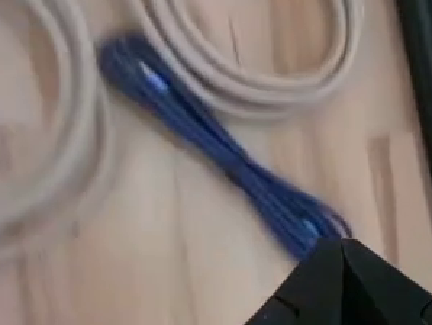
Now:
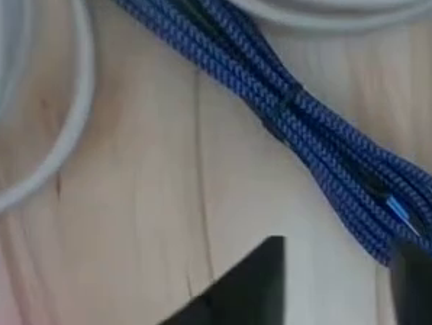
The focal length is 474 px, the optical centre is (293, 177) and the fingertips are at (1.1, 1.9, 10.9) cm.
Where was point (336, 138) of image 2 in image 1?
[272, 184]
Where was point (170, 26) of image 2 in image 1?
[172, 115]
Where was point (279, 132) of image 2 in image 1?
[239, 180]
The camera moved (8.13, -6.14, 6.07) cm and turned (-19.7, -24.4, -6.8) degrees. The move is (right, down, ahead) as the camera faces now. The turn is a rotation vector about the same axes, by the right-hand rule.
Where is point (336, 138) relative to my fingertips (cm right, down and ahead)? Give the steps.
Match in image 1: (272, 184)
Lens distortion: small
With the camera's turn undone = (272, 184) rotated by (19.7, 24.4, 6.8) degrees = (500, 17)
Shift in x = 500 - 336 = 164 px
Pixels from centre = 500 - 293 = 207 px
Depth = (focal length * move right - pixels from centre * move ahead) / shift = (474 * 8.13 - 207 * 6.07) / 164 = (3853.62 - 1256.49) / 164 = 2597.13 / 164 = 15.8 cm
Right of the camera = (x - centre x) * depth / focal length = (336 - 293) * 15.8 / 474 = 1.4 cm
Down from the camera = (y - centre y) * depth / focal length = (138 - 177) * 15.8 / 474 = -1.3 cm
Offset = (right, down, depth) - fingertips = (1.4, -1.3, 15.8) - (1.1, 1.9, 10.9) = (0.3, -3.2, 4.9) cm
Would the fingertips close on that exact spot? no
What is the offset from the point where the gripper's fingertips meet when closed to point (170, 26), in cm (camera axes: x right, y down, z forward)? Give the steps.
Match in image 1: (172, 115)
Lens distortion: small
With the camera's turn undone = (172, 115) rotated by (19.7, 24.4, 6.8) degrees = (397, -69)
Shift in x = 397 - 170 = 227 px
Pixels from centre = 397 - 293 = 104 px
Depth = (focal length * move right - pixels from centre * move ahead) / shift = (474 * 8.13 - 104 * 6.07) / 227 = (3853.62 - 631.28) / 227 = 3222.34 / 227 = 14.2 cm
Right of the camera = (x - centre x) * depth / focal length = (170 - 293) * 14.2 / 474 = -3.7 cm
Down from the camera = (y - centre y) * depth / focal length = (26 - 177) * 14.2 / 474 = -4.5 cm
Offset = (right, down, depth) - fingertips = (-3.7, -4.5, 14.2) - (1.1, 1.9, 10.9) = (-4.8, -6.4, 3.3) cm
Would the fingertips close on that exact spot? no
